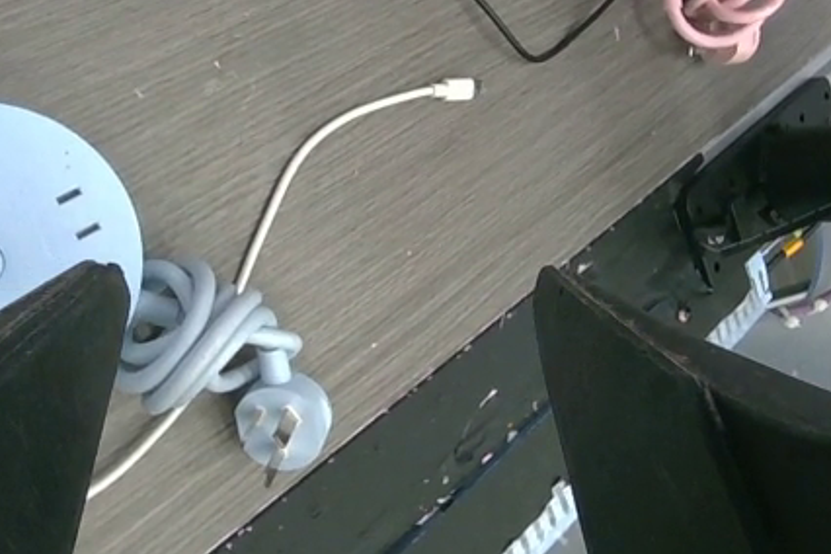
Suppose you stand behind the camera facing the same way. Which shoulder, right or left, is the plug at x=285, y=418 farther from?
right

A puck slides from the plug horizontally toward the right border of the image. Will it go over the image's central vertical line?
yes

